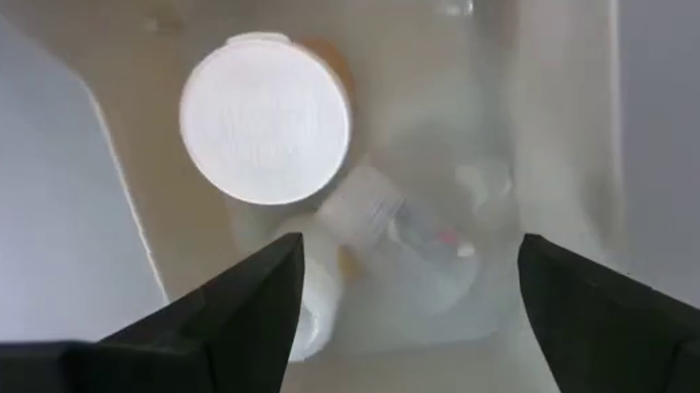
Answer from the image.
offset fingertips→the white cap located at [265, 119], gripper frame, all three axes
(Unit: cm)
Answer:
To get to the white cap located at [265, 119]: 4.0cm left, 2.9cm up and 2.3cm forward.
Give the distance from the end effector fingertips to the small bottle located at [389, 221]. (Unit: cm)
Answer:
Looks like 8.9cm.
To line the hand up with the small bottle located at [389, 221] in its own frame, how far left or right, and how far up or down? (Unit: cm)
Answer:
To line the gripper up with the small bottle located at [389, 221] in its own frame, it should move 0.3cm left and 3.1cm down.
